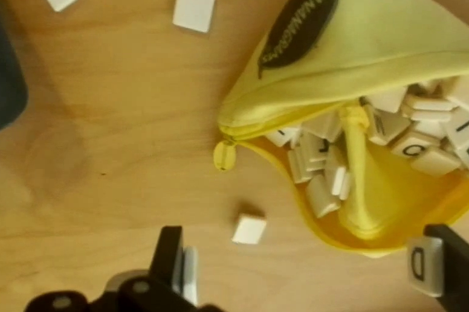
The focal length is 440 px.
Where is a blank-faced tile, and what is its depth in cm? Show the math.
Pixel: (434, 163)
Opposite edges: (419, 155), (454, 170)
Apparent span = sqrt((454 - 419)**2 + (170 - 155)**2) = 38 px
Physical span ~ 2.1 cm
Distance = focal length * physical span / apparent span = 440 * 2.1 / 38 = 24.3 cm
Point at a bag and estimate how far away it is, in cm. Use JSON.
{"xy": [362, 39], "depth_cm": 18.0}
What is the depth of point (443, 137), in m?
0.232
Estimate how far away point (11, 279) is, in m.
0.303
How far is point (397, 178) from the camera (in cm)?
24.1
